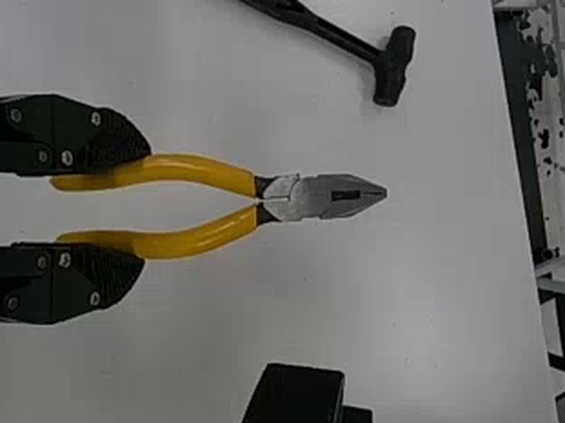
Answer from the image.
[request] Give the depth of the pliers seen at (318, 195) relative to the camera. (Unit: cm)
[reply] Its depth is about 19.2 cm.
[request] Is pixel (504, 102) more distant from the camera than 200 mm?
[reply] yes
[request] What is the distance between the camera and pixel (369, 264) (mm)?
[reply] The depth is 365 mm.
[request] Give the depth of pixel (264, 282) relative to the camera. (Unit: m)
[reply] Around 0.324 m.
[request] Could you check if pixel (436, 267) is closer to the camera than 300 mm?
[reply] no
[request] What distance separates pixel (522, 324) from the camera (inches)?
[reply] 17.7 in, roughly.
